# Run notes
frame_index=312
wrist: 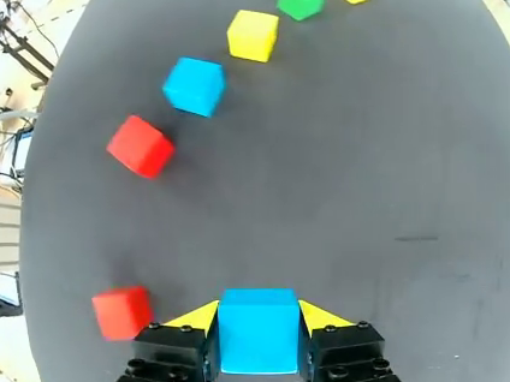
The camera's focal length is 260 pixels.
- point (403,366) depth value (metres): 0.147
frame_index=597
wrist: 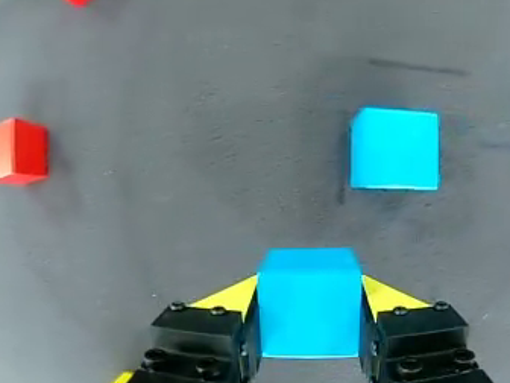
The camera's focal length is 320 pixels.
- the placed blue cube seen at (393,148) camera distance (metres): 0.107
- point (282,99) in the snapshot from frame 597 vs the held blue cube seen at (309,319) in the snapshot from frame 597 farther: point (282,99) in the snapshot from frame 597
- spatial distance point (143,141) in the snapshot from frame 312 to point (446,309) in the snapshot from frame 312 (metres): 0.269
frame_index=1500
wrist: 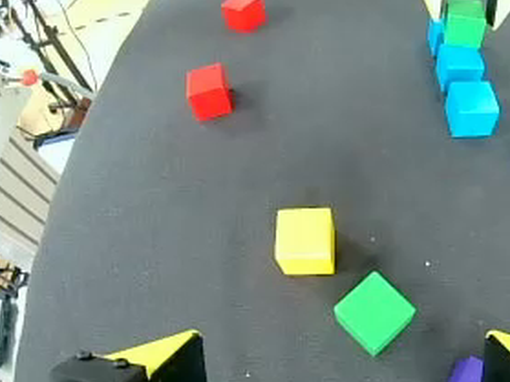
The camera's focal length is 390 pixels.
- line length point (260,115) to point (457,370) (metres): 0.230
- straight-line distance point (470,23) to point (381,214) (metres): 0.160
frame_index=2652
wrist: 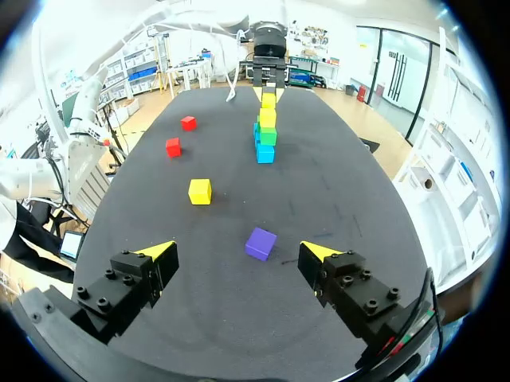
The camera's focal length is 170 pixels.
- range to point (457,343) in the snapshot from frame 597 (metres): 0.059
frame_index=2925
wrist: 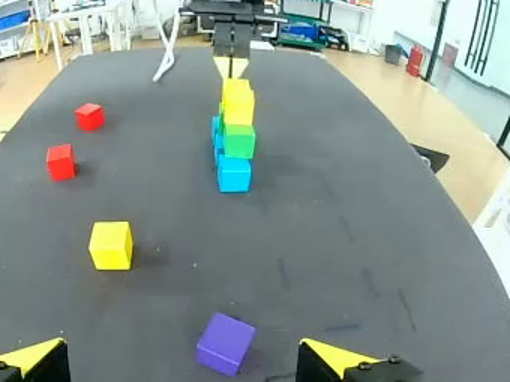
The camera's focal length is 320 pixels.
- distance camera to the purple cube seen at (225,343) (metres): 0.180
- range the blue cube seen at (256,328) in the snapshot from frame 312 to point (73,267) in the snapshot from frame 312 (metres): 0.176
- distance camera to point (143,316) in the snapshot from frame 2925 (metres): 0.216
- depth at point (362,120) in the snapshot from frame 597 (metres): 0.113
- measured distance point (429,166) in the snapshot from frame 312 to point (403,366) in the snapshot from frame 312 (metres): 0.172
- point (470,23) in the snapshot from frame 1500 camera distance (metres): 0.233
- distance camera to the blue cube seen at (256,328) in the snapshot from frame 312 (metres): 0.080
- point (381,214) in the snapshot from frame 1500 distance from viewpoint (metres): 0.234
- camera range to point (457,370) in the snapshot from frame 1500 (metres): 0.163
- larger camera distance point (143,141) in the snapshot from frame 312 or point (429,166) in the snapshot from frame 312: point (429,166) in the snapshot from frame 312
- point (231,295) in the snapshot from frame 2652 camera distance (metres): 0.174
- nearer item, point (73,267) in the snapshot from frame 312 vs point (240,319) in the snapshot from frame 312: point (240,319) in the snapshot from frame 312
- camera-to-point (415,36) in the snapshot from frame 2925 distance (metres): 3.915
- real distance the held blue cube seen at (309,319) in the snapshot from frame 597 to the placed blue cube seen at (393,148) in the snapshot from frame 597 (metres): 0.067
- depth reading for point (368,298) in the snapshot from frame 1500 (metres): 0.181
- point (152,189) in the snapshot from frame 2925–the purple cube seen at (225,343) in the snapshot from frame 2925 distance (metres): 0.201
